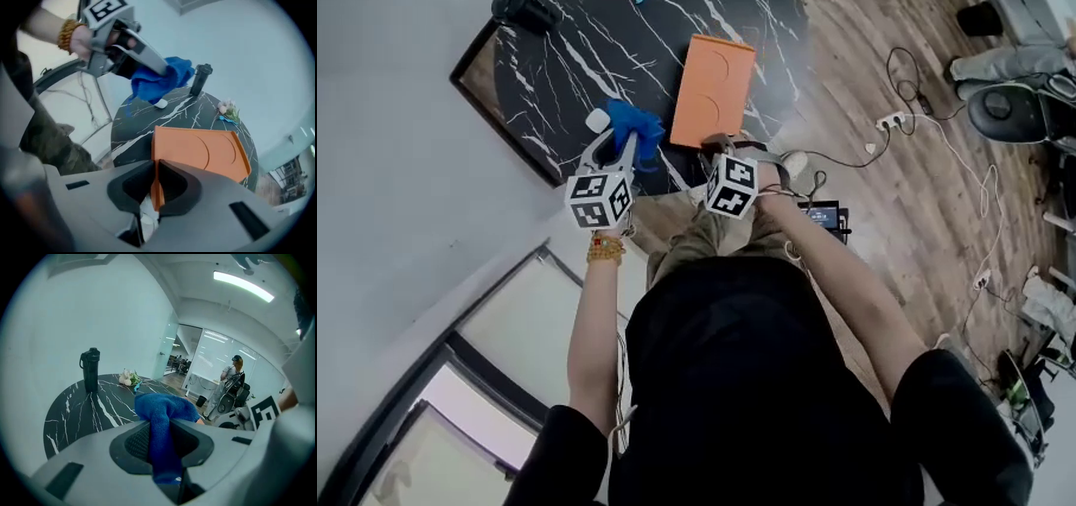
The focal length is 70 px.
Q: depth of the blue cloth at (x=157, y=78)
In mm, please. Roughly is fine. Return JSON.
A: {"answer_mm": 121}
Q: depth of the surface at (x=94, y=107)
In mm, please. Roughly is fine. Return JSON.
A: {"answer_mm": 679}
Q: depth of the surface at (x=140, y=86)
In mm, please. Roughly is fine. Return JSON.
A: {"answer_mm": 127}
Q: depth of the surface at (x=212, y=107)
In mm, please. Roughly is fine. Return JSON.
A: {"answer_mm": 393}
Q: depth of the surface at (x=211, y=111)
In mm, please. Roughly is fine. Return JSON.
A: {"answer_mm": 363}
Q: depth of the surface at (x=100, y=74)
In mm, please. Roughly is fine. Return JSON.
A: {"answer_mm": 105}
Q: what's the real distance the blue cloth at (x=157, y=78) to the surface at (x=145, y=150)
In mm, please. Roughly is fine. Return JSON.
A: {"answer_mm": 168}
Q: How far into the scene is the surface at (x=145, y=150), counting from the camera, in mm? Roughly is fine. Return JSON.
A: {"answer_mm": 188}
